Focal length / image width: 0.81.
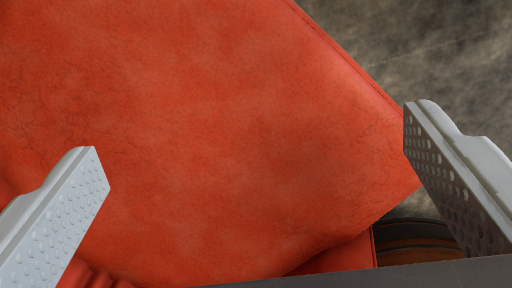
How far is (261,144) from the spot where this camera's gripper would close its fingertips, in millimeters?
428

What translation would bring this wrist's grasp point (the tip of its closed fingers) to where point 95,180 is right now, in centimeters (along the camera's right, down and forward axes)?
(-5.4, 1.2, -0.4)

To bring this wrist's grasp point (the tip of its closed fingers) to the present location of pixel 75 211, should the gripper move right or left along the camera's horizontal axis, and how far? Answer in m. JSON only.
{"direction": "left", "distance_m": 0.055}

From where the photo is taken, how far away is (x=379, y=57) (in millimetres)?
932

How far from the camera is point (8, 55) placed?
555mm

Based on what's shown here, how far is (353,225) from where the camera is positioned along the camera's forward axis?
0.630m

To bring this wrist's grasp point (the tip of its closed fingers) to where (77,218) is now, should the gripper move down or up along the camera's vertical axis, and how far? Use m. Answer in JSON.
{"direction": "down", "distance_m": 0.023}

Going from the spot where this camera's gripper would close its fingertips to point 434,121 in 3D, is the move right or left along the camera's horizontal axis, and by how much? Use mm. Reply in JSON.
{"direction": "right", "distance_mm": 57}

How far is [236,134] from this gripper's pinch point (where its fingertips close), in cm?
42.5

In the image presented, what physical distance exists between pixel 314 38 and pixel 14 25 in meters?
0.390

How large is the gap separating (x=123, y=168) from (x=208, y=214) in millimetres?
141

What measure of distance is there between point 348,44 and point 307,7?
0.401ft

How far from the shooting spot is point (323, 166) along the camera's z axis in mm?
590

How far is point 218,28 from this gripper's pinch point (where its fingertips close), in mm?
408

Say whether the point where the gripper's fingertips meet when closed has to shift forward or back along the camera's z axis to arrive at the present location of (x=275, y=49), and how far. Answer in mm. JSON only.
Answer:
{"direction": "forward", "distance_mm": 386}

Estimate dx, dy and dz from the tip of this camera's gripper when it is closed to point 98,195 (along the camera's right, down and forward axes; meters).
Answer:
(-0.054, 0.017, -0.001)

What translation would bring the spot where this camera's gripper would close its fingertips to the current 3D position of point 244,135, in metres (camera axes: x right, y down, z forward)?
(-0.013, -0.013, 0.424)

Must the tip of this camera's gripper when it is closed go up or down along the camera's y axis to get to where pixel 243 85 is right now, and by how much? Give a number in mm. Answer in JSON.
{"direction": "up", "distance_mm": 79}

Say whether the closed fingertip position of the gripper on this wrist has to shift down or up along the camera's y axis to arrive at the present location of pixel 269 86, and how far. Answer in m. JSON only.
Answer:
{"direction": "up", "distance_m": 0.078}

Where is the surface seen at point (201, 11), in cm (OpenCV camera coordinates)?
(-6.9, -16.7, 52.4)
